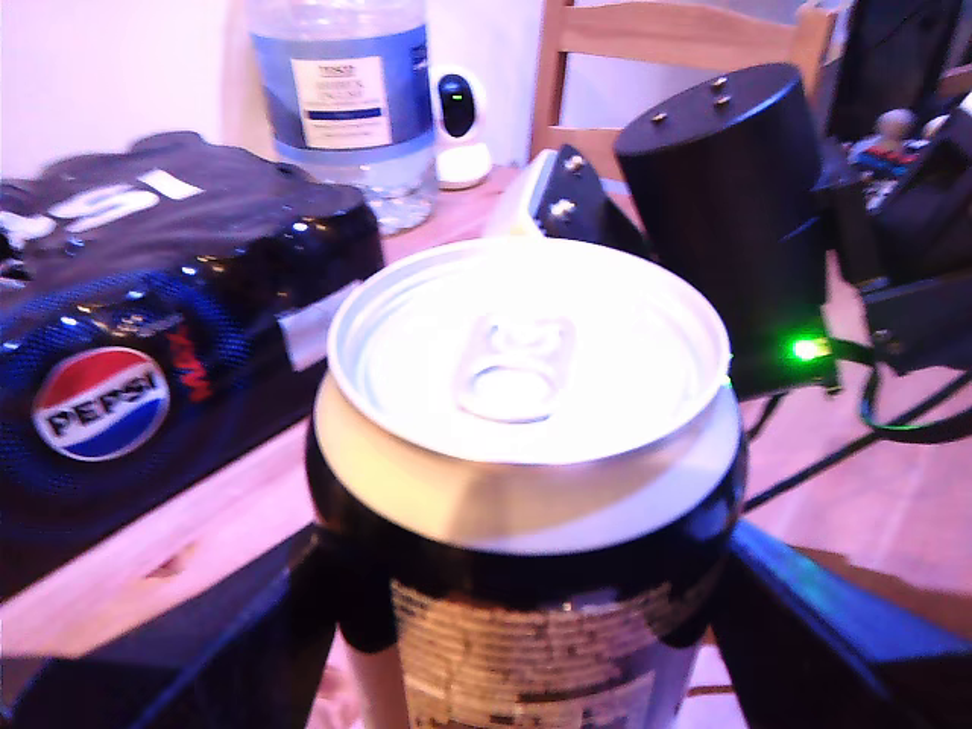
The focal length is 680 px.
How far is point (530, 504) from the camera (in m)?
0.076
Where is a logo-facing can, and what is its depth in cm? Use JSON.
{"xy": [524, 441], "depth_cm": 8.0}
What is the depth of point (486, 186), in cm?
75.9
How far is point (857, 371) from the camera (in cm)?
45.9
